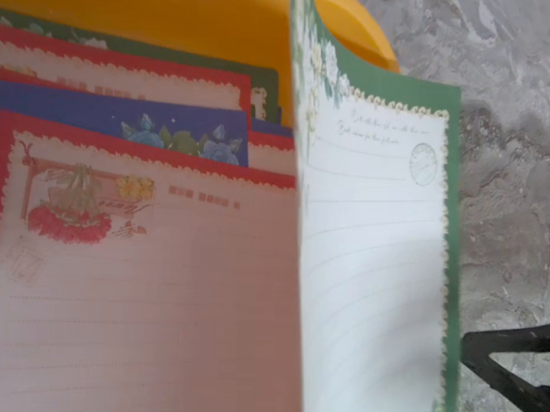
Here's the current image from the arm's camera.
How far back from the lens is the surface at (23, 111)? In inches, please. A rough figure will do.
It's about 7 in away.
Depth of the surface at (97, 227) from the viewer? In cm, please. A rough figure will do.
I'd estimate 19 cm.
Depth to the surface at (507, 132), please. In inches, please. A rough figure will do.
The camera is 15 in from the surface at (507, 132).
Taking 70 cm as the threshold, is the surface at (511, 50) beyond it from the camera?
Nope.
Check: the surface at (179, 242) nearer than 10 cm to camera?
Nope.
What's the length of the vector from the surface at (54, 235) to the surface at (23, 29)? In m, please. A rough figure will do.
Approximately 0.09 m.
